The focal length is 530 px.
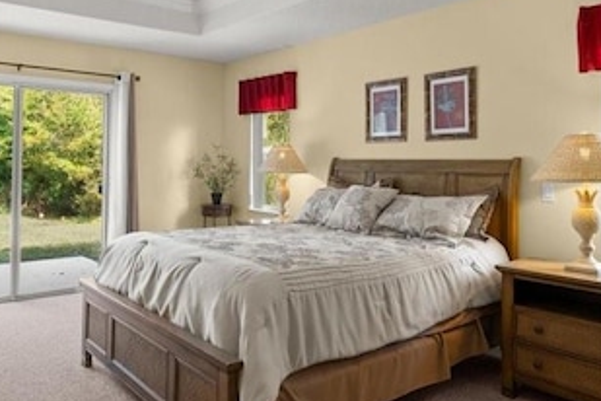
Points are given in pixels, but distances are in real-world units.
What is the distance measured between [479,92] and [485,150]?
43 cm

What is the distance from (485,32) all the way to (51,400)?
3717 millimetres

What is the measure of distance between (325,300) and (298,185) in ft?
9.47

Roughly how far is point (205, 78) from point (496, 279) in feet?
13.1

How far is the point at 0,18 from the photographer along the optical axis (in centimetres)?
420

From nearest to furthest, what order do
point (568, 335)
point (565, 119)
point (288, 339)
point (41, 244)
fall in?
point (288, 339)
point (568, 335)
point (565, 119)
point (41, 244)

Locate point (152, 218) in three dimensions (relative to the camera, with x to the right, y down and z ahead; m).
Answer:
(-1.67, 0.19, 5.80)

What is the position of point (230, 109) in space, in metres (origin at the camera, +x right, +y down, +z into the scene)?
(-0.86, -1.09, 6.26)

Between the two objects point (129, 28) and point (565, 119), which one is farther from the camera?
point (129, 28)

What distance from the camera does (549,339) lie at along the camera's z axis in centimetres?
309

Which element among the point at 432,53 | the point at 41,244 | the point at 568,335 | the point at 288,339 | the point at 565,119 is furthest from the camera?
the point at 41,244

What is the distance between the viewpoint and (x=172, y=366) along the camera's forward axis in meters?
2.54

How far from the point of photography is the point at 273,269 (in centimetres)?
252

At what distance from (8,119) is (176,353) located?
3463 mm

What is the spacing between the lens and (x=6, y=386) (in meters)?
3.06

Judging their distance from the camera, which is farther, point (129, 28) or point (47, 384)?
point (129, 28)

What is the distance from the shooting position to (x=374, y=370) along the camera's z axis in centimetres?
276

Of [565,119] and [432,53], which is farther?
[432,53]

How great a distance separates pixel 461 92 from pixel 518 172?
0.73 meters

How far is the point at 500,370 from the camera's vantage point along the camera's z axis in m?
3.59

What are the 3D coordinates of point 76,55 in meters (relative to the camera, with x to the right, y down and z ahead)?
(-2.25, -1.46, 5.07)

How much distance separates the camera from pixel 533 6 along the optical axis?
12.0ft

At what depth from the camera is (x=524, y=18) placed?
3714mm
